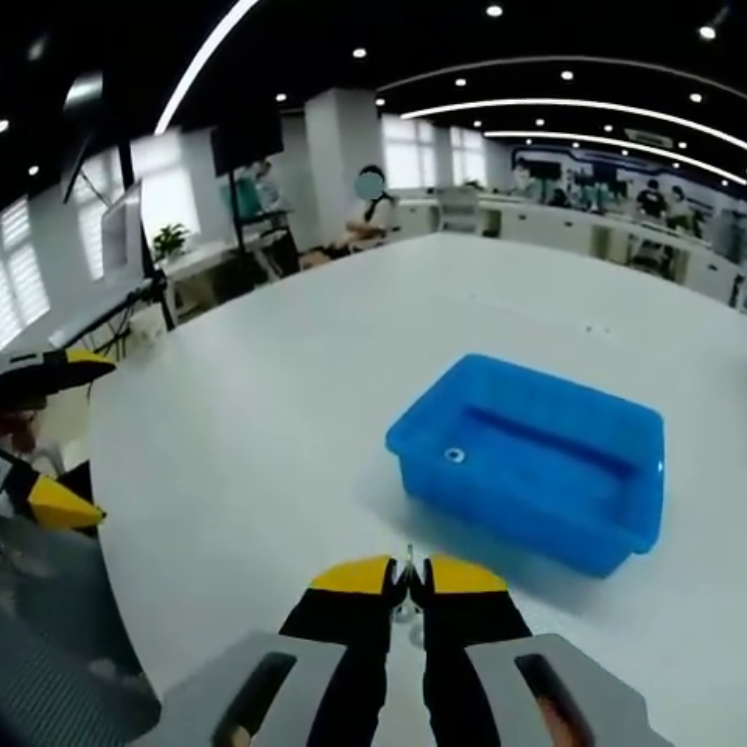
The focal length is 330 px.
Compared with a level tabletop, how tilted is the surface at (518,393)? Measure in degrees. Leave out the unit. 81
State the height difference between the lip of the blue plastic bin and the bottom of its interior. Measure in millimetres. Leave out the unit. 51
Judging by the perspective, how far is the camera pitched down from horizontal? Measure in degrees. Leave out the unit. 32
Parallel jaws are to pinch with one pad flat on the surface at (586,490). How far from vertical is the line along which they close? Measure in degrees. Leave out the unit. 1
